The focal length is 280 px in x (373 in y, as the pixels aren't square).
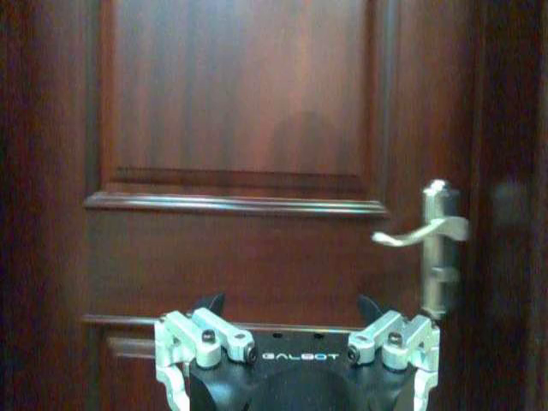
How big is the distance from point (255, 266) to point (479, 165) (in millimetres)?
333

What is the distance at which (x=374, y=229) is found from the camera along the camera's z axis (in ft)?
1.350

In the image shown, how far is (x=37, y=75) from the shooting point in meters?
0.411

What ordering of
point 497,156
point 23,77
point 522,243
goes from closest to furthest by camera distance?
1. point 522,243
2. point 497,156
3. point 23,77

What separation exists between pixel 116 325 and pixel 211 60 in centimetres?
33.6

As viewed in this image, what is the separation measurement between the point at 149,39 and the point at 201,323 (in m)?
0.376

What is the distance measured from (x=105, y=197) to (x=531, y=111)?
56.3 cm

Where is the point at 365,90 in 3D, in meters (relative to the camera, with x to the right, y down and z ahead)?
(0.125, -0.130, 0.408)

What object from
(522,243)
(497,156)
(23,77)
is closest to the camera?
(522,243)

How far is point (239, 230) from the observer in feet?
1.371

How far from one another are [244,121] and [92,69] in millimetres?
234

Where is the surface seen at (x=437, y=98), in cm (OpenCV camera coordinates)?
(22.9, -12.0, 40.3)

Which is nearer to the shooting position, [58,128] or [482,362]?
[482,362]

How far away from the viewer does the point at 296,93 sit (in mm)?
411

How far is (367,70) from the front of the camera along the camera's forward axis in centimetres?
40.7

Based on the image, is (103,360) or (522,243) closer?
(522,243)

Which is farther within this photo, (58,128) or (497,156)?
(58,128)

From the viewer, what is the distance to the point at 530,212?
0.316 meters

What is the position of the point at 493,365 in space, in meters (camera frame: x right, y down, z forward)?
(0.273, 0.150, 0.356)

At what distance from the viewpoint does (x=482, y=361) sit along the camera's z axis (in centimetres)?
37.3

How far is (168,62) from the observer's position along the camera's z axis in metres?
0.412

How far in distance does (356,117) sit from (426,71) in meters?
0.111

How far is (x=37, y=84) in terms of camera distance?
412mm
